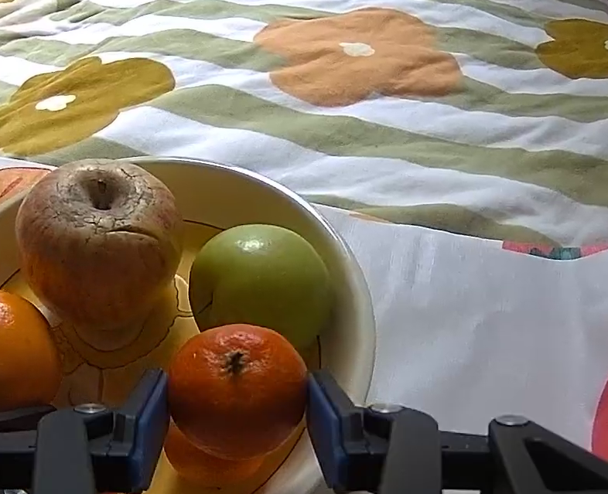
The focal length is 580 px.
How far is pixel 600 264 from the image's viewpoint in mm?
261

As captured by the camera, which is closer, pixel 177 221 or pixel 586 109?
pixel 177 221

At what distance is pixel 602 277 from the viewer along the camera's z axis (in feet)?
0.834

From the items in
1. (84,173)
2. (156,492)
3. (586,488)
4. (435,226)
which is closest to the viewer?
(586,488)

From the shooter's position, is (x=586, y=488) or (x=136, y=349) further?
(x=136, y=349)

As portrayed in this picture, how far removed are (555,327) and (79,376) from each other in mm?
214

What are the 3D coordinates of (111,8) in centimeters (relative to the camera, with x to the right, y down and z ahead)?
(-33.2, -42.6, 92.2)

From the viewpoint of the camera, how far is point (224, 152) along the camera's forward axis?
61.8cm

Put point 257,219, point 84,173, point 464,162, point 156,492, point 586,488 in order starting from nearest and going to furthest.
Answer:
point 586,488 → point 156,492 → point 84,173 → point 257,219 → point 464,162

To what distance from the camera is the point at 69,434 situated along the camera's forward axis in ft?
0.278

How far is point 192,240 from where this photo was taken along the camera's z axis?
27.8 centimetres

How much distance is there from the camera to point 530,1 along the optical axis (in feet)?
2.948

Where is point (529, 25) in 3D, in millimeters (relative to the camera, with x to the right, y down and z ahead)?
(374, -354, 839)

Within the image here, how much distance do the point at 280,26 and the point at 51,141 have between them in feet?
1.268

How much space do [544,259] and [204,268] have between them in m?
0.174

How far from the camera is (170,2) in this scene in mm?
909

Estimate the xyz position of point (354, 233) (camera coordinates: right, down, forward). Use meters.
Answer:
(0.026, -0.007, 0.295)

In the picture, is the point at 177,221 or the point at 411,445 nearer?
the point at 411,445

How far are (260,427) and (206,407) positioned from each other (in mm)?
14

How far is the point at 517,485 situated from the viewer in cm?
7.3

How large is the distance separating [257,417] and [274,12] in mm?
834

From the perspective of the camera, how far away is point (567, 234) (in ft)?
1.750

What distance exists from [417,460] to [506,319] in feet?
0.622
